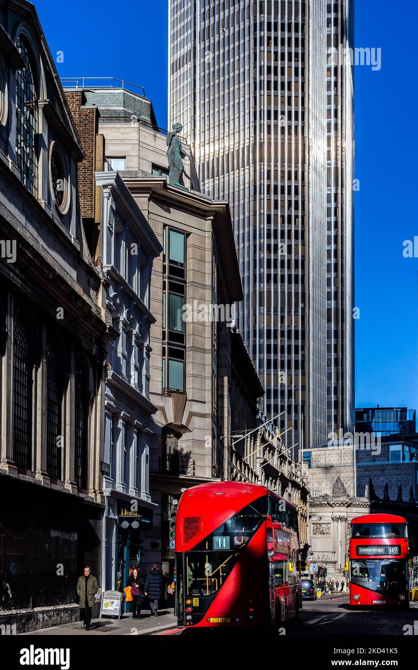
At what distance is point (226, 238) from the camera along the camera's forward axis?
6664 cm

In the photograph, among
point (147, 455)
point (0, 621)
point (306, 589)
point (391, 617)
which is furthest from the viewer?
point (306, 589)

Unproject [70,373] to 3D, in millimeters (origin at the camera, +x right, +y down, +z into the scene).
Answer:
(-4728, 1317, 33309)

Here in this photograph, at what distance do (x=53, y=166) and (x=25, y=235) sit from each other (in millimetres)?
6662

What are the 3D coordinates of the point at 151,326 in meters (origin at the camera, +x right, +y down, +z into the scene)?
(-3.46, -0.50, 58.25)

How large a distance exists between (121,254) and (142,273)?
19.1 feet

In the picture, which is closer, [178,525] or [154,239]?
[178,525]

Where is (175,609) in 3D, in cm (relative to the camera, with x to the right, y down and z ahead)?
(-107, 878, 3112)

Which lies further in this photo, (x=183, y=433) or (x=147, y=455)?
(x=183, y=433)

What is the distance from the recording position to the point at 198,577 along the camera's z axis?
27.2 metres

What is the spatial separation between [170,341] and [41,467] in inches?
1183

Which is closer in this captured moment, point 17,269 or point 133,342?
point 17,269

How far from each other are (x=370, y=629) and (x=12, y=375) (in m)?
13.4

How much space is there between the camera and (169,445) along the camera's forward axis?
58.0m

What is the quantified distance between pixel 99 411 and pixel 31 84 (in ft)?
41.1

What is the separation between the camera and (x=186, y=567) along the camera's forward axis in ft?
89.8

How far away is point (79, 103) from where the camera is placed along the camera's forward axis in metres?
40.2

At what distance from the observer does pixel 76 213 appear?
35.8 meters

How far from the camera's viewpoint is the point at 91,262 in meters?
37.1

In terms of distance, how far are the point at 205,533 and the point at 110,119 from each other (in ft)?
138

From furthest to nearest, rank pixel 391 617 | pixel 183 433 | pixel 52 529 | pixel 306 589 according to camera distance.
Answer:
pixel 306 589 → pixel 183 433 → pixel 391 617 → pixel 52 529

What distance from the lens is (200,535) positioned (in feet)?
89.5

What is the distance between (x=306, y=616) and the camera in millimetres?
43135
